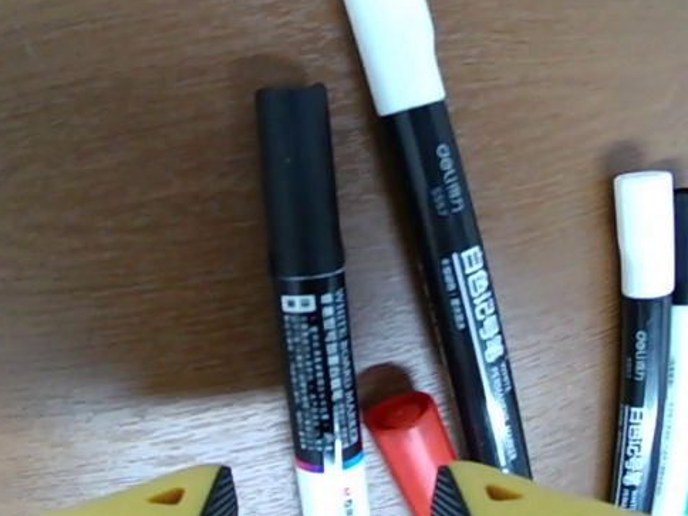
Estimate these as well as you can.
When pixel columns are numbered from the right, which object has the smaller column index, the white-capped black pen at x=425, y=164 or the black-capped pen at x=303, y=221?
A. the white-capped black pen
B. the black-capped pen
A

If this photo were flipped left-to-right, would the black-capped pen at x=303, y=221 appear to the right or left of the white-capped black pen at x=425, y=164?
A. left
B. right
B

Suppose the wrist-camera picture is spun 180 degrees. Of the red-capped pen at x=411, y=441 or the white-capped black pen at x=425, y=164, which ends up closer to the image's bottom?
A. the red-capped pen
B. the white-capped black pen
B

